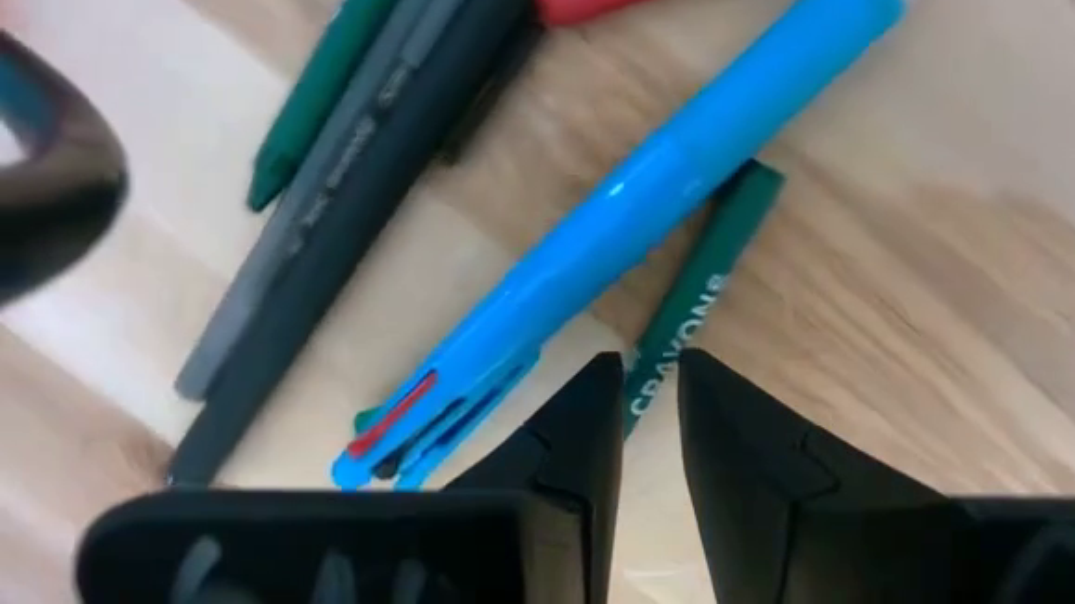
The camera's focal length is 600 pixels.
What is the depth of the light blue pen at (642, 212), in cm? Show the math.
True span: about 1.3 cm
Endpoints: (608, 176), (665, 235)
Span in pixels = sqrt((665 - 608)^2 + (235 - 176)^2) = 82 px
Distance from the camera = focal length * true span / span in pixels = 600 * 1.3 / 82 = 9.5 cm
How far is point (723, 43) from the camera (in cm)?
10.1
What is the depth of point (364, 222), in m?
0.111
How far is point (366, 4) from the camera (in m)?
0.103
